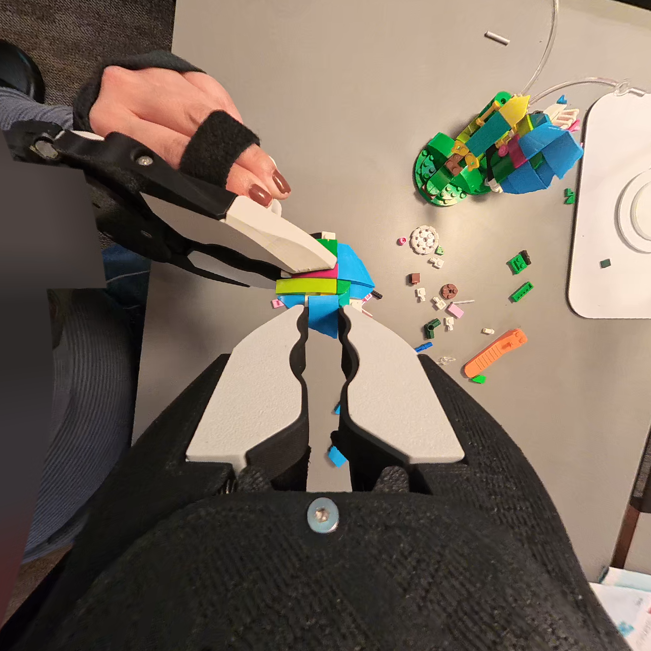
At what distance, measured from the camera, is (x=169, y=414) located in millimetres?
73

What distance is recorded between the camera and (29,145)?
11.9 centimetres

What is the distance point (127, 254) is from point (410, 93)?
1.335 ft

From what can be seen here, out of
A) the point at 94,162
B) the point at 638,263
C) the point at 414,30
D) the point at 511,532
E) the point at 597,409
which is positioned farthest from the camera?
the point at 597,409

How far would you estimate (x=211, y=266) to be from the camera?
17.3cm

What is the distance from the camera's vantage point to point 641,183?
28.1 centimetres

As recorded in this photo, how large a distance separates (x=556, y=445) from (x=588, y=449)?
0.041 metres

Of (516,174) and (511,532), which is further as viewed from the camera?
(516,174)

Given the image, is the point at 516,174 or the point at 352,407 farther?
the point at 516,174

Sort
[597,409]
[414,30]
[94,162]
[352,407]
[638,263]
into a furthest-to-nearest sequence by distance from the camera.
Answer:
[597,409] > [638,263] > [414,30] > [94,162] > [352,407]

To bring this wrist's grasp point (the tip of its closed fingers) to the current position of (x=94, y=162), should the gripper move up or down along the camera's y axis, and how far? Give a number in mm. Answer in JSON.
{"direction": "up", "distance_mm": 58}

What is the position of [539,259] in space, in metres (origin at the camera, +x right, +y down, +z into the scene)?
(0.229, -0.070, 0.292)

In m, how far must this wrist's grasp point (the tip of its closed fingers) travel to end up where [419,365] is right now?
0.066

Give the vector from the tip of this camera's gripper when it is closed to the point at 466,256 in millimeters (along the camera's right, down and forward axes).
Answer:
(148, -65, 142)

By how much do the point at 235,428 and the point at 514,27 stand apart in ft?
1.383

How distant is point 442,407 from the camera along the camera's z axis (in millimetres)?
76

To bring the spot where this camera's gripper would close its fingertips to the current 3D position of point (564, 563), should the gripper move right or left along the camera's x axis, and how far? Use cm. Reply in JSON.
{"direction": "right", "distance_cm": 4.2}

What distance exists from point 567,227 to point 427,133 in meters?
0.179

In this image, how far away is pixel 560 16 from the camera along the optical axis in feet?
0.869

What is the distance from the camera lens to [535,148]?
192mm

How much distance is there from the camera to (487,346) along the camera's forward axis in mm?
299

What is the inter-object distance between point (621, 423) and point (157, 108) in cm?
51.6

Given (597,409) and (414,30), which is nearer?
(414,30)

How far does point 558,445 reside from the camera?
31.9 cm

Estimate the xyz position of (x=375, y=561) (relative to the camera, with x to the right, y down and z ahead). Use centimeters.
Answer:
(0.8, 3.8, 4.4)

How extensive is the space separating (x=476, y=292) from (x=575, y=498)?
28.3 cm

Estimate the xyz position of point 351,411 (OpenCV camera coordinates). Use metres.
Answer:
(0.007, 0.023, 0.075)
